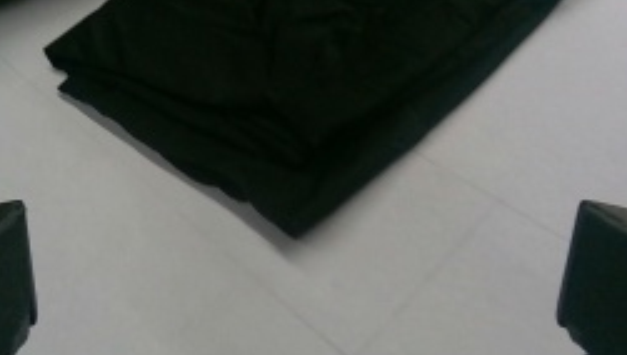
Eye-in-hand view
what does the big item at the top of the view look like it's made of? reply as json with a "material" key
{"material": "fabric"}
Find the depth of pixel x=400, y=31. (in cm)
About 27.3 centimeters
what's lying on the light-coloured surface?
a folded black cloth is lying on the light-coloured surface.
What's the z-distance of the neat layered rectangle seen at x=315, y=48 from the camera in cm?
About 27.7 centimeters
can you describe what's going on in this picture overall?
a dark, wrinkled piece of folded material is lying on a pale surface with faint lines across it. two dark gripper fingers poke in from the left and right edges, and nothing is held between them.
